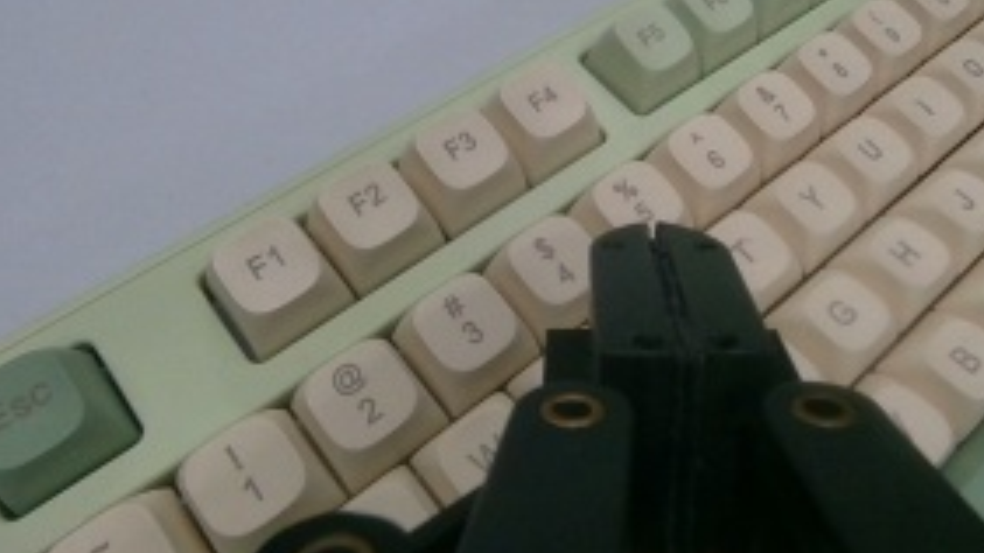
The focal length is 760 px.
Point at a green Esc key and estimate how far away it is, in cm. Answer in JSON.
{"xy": [43, 418], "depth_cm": 10.5}
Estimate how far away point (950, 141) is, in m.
0.158
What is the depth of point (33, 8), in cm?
20.3
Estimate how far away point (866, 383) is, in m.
0.128
